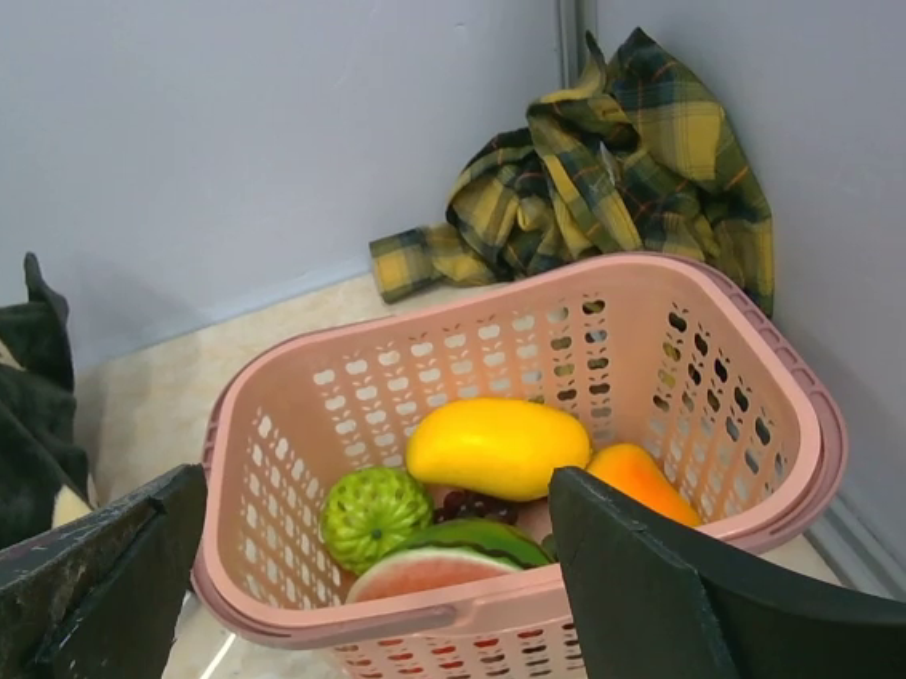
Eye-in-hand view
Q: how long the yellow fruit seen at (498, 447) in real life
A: I'd guess 11.2 cm.
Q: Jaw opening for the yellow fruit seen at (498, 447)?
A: I'd say 6.5 cm.
